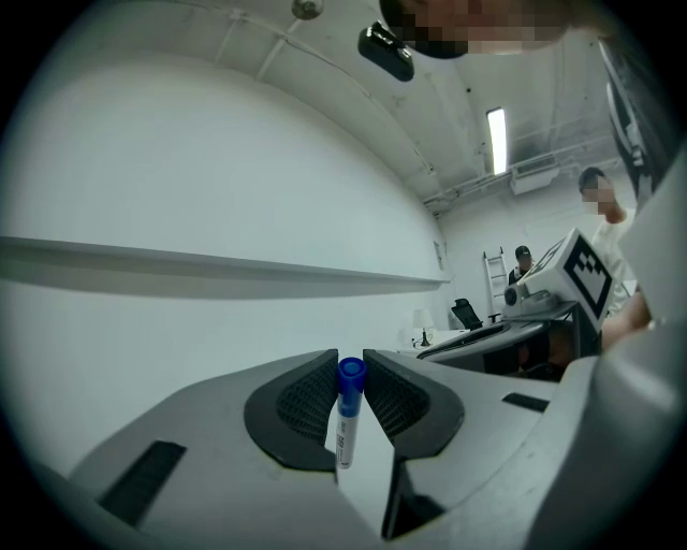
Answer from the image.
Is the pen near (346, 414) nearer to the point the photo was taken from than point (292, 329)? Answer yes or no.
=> yes
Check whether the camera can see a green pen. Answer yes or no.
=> no
